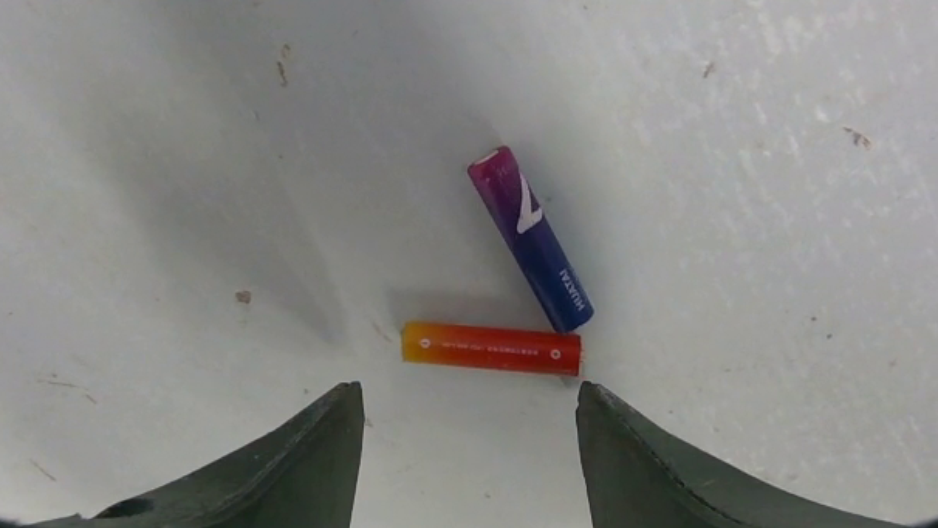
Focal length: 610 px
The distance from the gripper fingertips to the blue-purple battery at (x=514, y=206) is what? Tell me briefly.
0.048 metres away.
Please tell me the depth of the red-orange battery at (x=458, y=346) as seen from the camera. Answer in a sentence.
Its depth is about 0.148 metres.
